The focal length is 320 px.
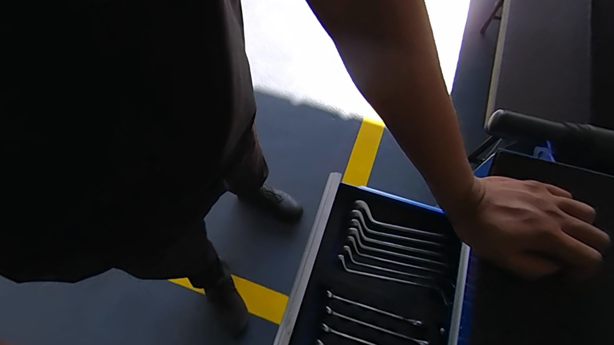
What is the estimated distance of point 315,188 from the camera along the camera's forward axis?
1500 mm

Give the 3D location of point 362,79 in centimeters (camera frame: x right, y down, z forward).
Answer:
(5.6, -9.5, 32.6)

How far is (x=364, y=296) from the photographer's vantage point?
0.486 m

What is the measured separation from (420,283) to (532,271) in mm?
192

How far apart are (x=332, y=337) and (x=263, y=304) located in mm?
789

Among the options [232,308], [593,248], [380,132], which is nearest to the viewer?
[593,248]

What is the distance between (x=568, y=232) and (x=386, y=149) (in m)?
1.116

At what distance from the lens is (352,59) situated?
321 millimetres

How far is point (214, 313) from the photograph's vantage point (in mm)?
1126

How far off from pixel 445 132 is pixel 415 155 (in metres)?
0.041

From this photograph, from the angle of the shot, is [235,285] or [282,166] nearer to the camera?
[235,285]

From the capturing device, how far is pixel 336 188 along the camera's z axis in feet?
1.719

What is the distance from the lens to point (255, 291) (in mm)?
1196

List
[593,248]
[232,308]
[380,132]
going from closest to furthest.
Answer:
[593,248] < [232,308] < [380,132]

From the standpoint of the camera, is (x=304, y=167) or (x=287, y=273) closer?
(x=287, y=273)

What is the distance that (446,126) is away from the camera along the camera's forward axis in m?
0.320

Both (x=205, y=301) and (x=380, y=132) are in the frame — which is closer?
(x=205, y=301)

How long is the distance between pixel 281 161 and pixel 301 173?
0.114 m

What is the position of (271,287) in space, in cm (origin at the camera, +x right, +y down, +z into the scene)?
(-13.4, 43.5, 120.3)

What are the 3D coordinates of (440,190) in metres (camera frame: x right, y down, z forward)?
(0.146, 0.020, 0.350)

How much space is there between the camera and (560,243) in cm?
30.3

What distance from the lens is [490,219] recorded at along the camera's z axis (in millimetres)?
326

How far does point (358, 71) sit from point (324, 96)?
4.003 feet
